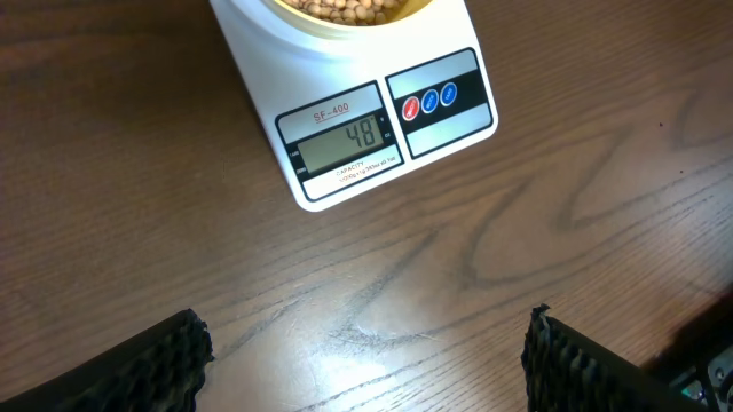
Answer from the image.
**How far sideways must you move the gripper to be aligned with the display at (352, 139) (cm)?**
1.0 centimetres to the left.

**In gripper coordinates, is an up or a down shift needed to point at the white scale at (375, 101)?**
It's up in the gripper's frame.

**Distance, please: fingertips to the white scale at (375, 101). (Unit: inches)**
Looks like 6.6 inches.

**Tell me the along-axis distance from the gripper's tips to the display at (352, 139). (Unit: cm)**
That'd be 15.4 centimetres.

